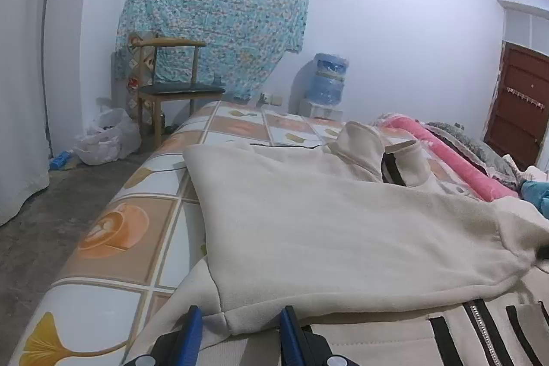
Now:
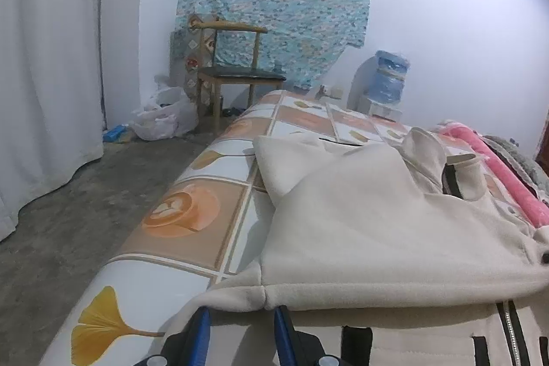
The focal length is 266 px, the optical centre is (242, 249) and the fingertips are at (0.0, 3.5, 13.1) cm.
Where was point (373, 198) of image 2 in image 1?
[309, 198]
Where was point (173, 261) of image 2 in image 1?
[106, 280]
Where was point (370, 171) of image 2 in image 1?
[304, 170]
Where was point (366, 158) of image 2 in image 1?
[298, 157]
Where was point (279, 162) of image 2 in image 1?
[208, 171]
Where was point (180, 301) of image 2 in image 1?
[114, 319]
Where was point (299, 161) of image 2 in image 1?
[229, 168]
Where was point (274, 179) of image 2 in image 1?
[204, 189]
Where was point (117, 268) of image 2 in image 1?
[55, 294]
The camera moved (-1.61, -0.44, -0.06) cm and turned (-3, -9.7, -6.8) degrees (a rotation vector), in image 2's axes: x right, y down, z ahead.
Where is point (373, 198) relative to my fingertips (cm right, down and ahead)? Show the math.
In image 1: (309, 198)
Lens distortion: too large to triangulate
Depth ≈ 18.5 cm
Right of the camera ≈ 10.1 cm
Down from the camera ≈ -3.9 cm
Offset = (right, down, depth) - fingertips = (10.1, -3.9, 18.5) - (0.0, 3.5, 13.1) = (10.1, -7.4, 5.4) cm
Between the fingers? no
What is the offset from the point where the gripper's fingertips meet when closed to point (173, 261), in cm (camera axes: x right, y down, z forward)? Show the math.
In image 1: (106, 280)
Lens distortion: too large to triangulate
Depth ≈ 15.6 cm
Right of the camera ≈ -4.2 cm
Down from the camera ≈ 0.7 cm
Offset = (right, down, depth) - fingertips = (-4.2, 0.7, 15.6) - (0.0, 3.5, 13.1) = (-4.2, -2.8, 2.5) cm
Between the fingers? no
